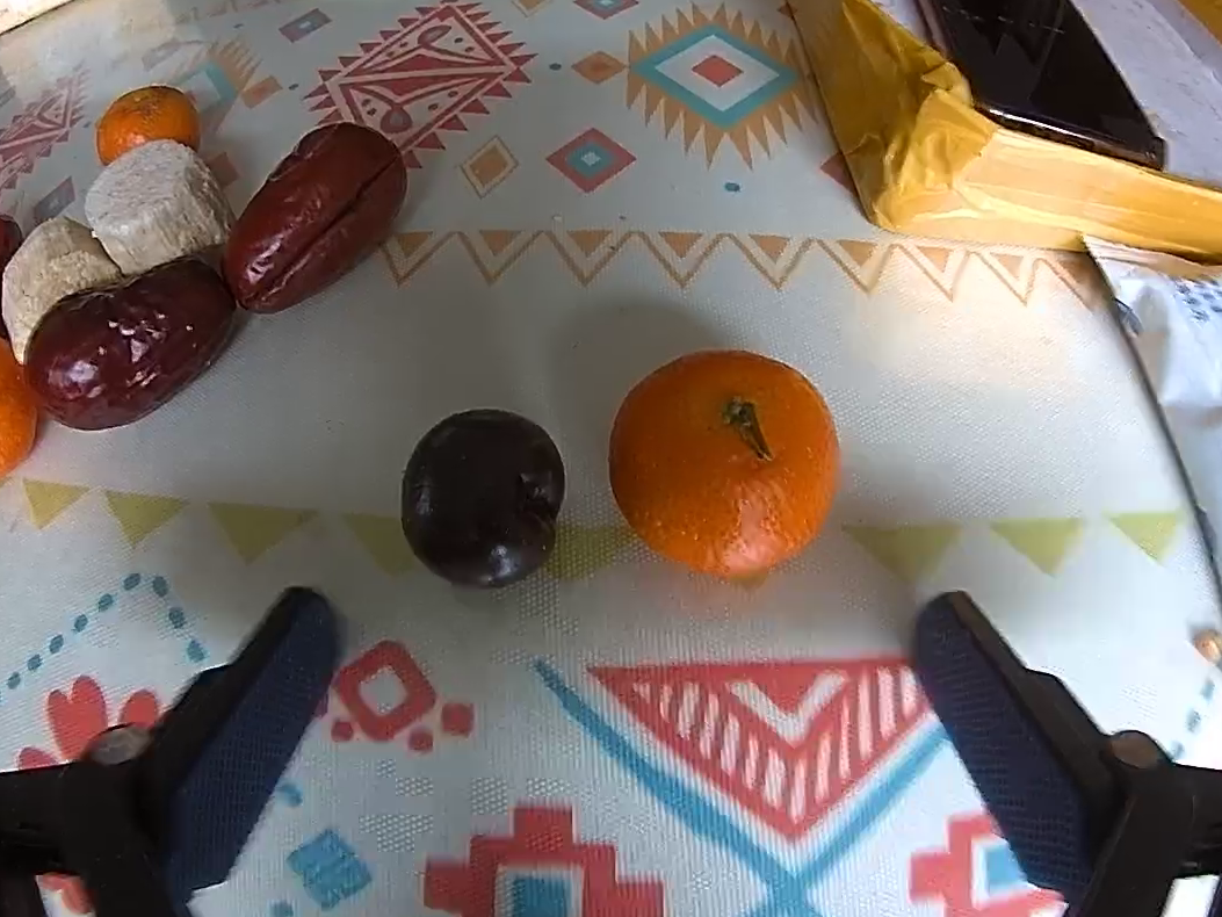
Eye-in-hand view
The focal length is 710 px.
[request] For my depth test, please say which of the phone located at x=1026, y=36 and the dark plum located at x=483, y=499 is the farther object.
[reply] The phone.
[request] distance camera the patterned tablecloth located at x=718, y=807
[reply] ~0.10 metres.
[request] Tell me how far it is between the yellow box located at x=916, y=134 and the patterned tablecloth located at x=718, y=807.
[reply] ~0.13 metres.
